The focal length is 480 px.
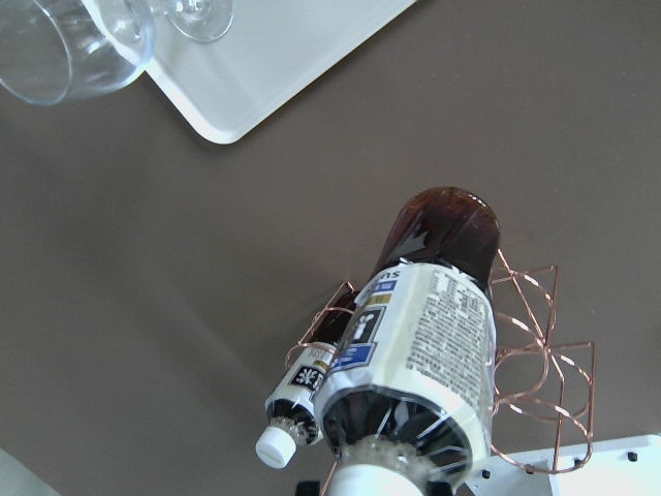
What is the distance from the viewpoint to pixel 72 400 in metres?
0.896

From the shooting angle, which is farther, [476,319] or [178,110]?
[178,110]

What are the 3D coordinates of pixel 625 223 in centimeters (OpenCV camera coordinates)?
(26.1, -2.0, 42.3)

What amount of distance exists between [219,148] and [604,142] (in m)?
0.357

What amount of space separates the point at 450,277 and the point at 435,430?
73 millimetres

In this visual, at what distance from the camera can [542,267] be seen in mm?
471

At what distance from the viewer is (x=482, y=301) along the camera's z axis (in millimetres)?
209

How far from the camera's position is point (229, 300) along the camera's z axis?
0.623 m

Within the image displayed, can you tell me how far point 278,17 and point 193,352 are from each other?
491mm

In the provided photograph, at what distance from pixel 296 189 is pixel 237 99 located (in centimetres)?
10.6

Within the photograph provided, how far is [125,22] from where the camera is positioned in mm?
284

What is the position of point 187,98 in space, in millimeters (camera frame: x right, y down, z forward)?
(-143, -146, 473)

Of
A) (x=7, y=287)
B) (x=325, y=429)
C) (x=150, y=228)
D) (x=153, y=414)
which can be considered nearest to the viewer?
(x=325, y=429)

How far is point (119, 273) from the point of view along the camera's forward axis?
65.4 cm

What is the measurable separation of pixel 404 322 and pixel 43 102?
24.6 cm

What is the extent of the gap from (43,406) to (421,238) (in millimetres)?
987

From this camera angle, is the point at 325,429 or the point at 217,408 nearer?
the point at 325,429

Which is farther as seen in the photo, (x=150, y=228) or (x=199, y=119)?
(x=150, y=228)

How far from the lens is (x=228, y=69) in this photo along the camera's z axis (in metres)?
0.445

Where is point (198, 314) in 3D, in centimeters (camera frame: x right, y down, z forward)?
(-18.3, 9.4, 65.6)

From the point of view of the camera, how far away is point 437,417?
15.8cm

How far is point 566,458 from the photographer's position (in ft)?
1.942

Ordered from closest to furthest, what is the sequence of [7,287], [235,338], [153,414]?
1. [235,338]
2. [7,287]
3. [153,414]
